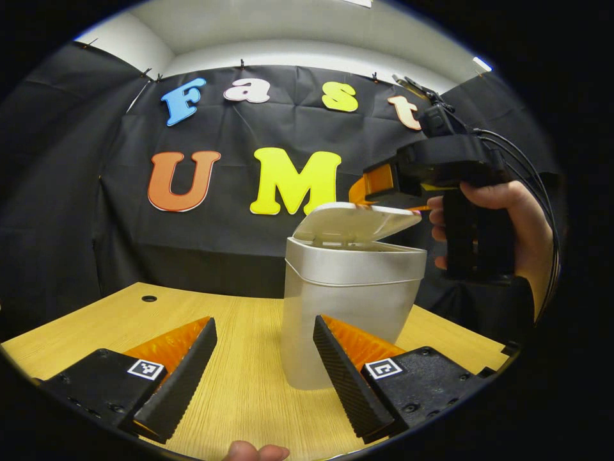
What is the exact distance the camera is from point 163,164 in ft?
1.981

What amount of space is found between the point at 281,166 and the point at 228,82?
61.8 centimetres

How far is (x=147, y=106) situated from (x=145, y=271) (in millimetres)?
892

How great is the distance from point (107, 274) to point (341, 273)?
87.4 cm

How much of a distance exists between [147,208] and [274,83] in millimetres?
869

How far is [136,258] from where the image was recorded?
54.9cm

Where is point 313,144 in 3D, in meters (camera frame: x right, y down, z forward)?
(0.037, -0.385, 0.748)

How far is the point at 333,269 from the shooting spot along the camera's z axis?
0.209m

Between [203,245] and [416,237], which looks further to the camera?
[416,237]

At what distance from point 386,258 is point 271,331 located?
0.363 metres

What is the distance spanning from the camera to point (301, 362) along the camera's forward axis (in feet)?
0.737

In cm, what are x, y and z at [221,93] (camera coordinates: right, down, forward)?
(-35.1, -73.5, 68.3)

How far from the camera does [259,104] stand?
0.715 metres

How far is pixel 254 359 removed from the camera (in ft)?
1.016

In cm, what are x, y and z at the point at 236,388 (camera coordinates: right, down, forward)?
(-9.2, 28.3, 21.3)

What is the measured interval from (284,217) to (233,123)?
49.7cm

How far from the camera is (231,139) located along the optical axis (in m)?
0.684

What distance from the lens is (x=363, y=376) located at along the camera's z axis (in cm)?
7.0

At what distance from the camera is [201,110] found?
66.3 cm

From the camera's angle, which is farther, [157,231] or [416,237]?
[416,237]

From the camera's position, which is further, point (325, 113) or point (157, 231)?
point (325, 113)
